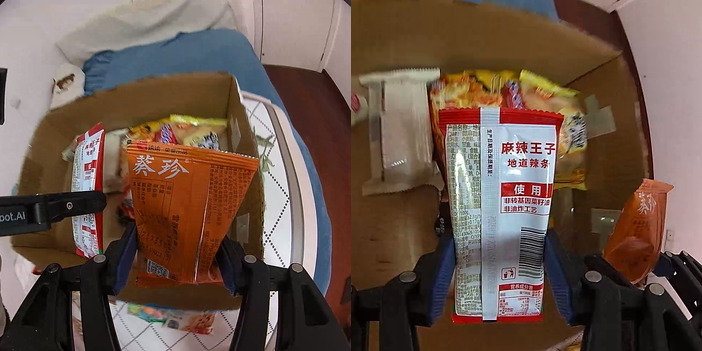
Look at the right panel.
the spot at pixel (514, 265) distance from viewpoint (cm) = 10.8
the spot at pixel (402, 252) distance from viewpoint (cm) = 16.6
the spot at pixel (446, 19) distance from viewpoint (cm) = 12.8
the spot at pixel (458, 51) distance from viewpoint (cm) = 17.0
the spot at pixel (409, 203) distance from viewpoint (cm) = 17.3
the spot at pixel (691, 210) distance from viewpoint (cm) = 129.9
